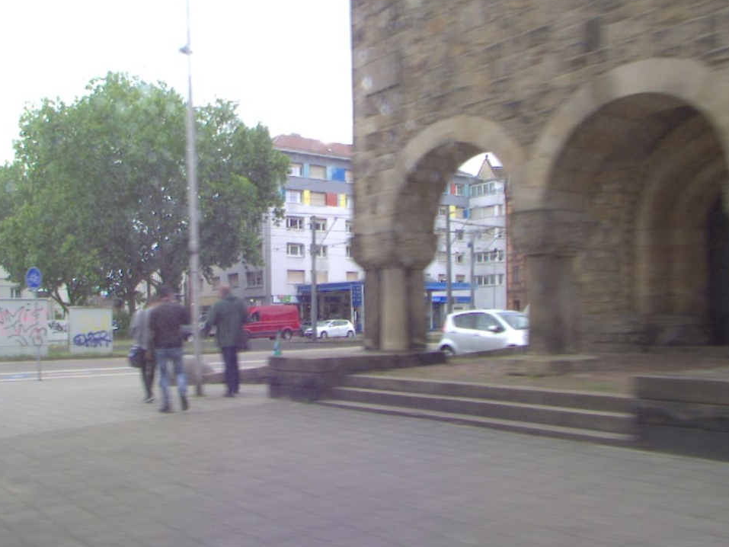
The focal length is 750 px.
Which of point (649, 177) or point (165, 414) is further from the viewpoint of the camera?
point (649, 177)

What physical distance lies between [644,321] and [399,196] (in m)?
5.75

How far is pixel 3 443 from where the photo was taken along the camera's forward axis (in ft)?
26.4

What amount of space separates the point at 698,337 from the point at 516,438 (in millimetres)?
7983

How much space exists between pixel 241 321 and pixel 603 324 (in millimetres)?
7394

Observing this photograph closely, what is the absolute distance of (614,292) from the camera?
15.3 m

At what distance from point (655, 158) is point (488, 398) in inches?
301

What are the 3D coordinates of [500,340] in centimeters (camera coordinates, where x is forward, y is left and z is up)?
(2032, -350, -172)

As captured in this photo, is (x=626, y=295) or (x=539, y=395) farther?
(x=626, y=295)

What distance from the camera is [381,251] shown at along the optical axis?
12261mm

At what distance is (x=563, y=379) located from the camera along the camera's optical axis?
9775 mm

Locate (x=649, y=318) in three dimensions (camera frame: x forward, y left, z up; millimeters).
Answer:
(14784, -5223, -843)

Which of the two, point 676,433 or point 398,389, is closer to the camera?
point 676,433

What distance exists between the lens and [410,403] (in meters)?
9.74

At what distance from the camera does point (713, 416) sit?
6686 mm

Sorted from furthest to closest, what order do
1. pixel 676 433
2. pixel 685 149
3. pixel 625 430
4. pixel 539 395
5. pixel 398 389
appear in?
pixel 685 149
pixel 398 389
pixel 539 395
pixel 625 430
pixel 676 433

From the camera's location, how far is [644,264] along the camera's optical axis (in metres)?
15.0

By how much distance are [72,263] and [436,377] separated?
56.2 m

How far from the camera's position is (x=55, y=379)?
63.1ft

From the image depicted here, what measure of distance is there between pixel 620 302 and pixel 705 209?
2.15m

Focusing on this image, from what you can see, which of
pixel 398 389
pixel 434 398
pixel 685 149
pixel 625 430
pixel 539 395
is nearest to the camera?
pixel 625 430

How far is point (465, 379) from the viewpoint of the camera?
10.1m

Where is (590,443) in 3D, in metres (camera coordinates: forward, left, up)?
(7.53, -2.16, -1.60)
